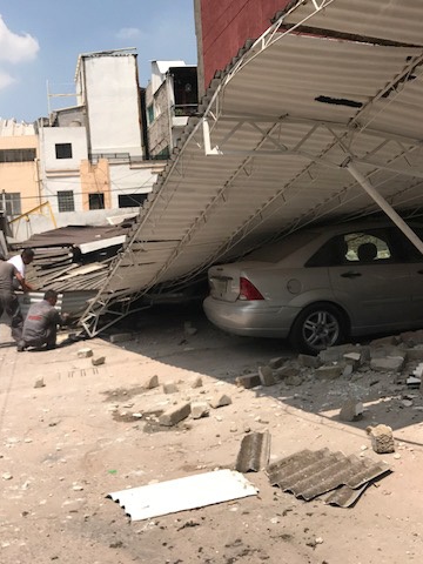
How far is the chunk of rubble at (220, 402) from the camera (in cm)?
555.5
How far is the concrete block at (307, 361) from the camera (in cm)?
634.4
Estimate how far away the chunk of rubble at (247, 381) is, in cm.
603.1
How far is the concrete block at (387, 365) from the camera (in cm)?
578.5
